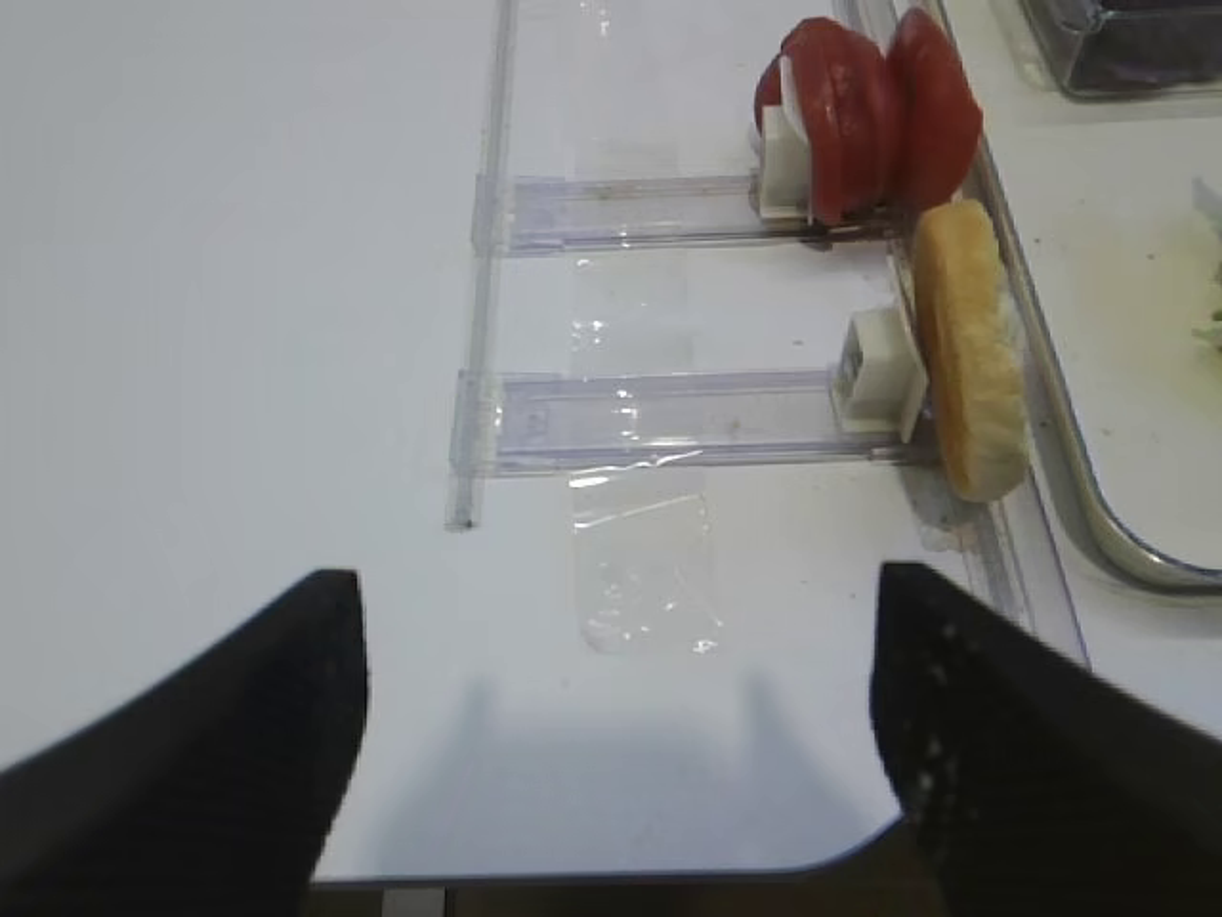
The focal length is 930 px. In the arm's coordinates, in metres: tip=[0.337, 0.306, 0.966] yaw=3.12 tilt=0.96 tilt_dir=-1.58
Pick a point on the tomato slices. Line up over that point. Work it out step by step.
Tomato slices: at (871, 115)
Going straight down, the gripper lands at: (625, 847)
Offset right in the image ≈ 0.089 m
Offset up in the image ≈ 0.223 m
Image right, in the arm's axes = (cos(yaw), sin(yaw)) = (cos(3.12), sin(3.12)) = (-1.000, 0.022)
Image up, in the arm's axes = (-sin(yaw), cos(yaw)) = (-0.022, -1.000)
Move = offset right × image right + offset up × image up = 0.089 × (-1.000, 0.022) + 0.223 × (-0.022, -1.000) = (-0.094, -0.221) m
Target = tip + move = (0.337, 0.306) + (-0.094, -0.221) = (0.243, 0.085) m
Length of the move = √((-0.094)² + (-0.221)²) = 0.240 m
Lined up already (within 0.02 m)? 0.240 ≥ 0.02, so no
